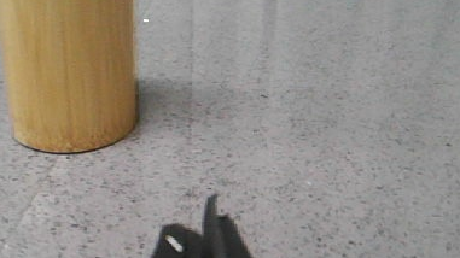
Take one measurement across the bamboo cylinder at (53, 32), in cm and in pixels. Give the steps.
Actual size ≈ 7.7 cm
Edge pixels: (0, 38), (133, 24)
Apparent size = √((133 − 0)² + (38 − 24)²) = 134 px
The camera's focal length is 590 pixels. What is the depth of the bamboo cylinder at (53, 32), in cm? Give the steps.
Depth = focal length × actual size ÷ apparent size = 590 × 7.7 ÷ 134 = 33.9 cm
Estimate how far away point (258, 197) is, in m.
0.32
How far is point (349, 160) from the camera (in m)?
0.35
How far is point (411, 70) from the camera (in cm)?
47.8
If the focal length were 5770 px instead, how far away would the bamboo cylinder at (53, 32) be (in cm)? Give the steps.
Depth = focal length × actual size ÷ apparent size = 5770 × 7.7 ÷ 134 = 331.6 cm
